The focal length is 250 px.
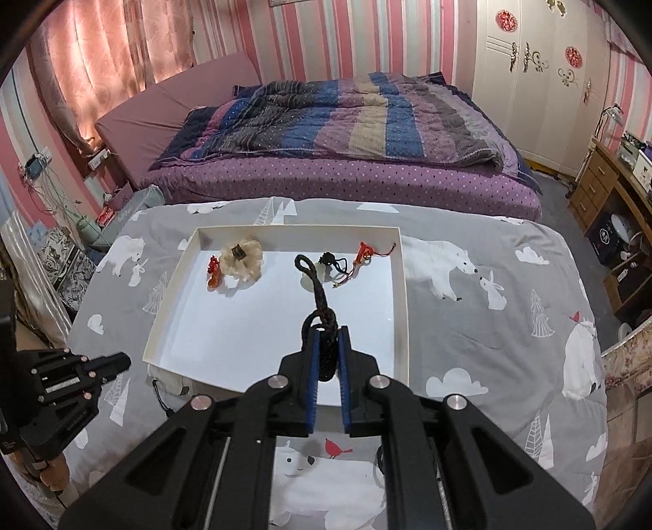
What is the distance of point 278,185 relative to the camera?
1050mm

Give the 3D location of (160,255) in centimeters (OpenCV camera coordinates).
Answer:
(-31.6, -2.4, 40.2)

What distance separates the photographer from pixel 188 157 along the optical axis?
3.849 feet

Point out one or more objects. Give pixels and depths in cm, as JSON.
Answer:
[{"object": "tray", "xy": [400, 285], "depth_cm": 30.0}]

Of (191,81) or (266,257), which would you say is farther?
(191,81)

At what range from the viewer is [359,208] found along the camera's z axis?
0.418m

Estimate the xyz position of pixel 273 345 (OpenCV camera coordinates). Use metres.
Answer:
(-0.065, 0.095, 0.292)

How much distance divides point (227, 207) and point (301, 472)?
454mm

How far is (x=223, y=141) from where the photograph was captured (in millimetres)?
1186

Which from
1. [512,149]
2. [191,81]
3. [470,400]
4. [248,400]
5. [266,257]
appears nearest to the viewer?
[248,400]

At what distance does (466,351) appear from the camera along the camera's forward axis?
0.261 metres

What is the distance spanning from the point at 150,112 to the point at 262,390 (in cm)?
191.2

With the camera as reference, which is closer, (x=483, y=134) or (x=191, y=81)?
(x=483, y=134)

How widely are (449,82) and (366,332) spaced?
9.324 feet

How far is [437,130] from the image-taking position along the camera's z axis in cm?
103.2

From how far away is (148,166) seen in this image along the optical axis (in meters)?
1.223

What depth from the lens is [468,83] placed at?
1512 mm

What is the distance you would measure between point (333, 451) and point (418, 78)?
9.205 feet
